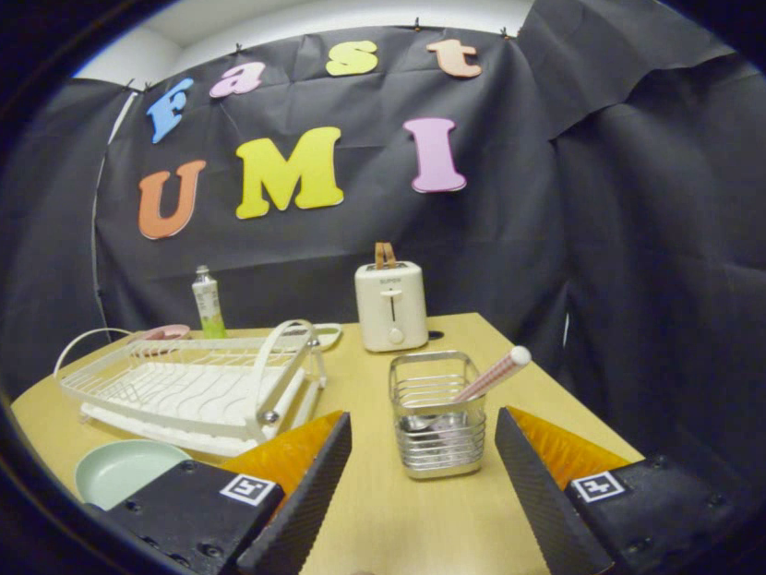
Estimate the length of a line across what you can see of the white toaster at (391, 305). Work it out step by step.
Real size ≈ 11.9 cm
Edge pixels: (358, 309), (424, 302)
Size in the image = √((424 − 358)² + (309 − 302)²) = 66 px
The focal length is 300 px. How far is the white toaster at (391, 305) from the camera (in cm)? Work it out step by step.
Distance from the camera = focal length × real size ÷ size in the image = 300 × 11.9 ÷ 66 = 54.1 cm
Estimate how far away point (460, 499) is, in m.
0.19
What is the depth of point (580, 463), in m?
0.08
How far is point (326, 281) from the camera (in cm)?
82.2
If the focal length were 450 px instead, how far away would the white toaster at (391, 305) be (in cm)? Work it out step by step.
Distance from the camera = focal length × real size ÷ size in the image = 450 × 11.9 ÷ 66 = 81.1 cm
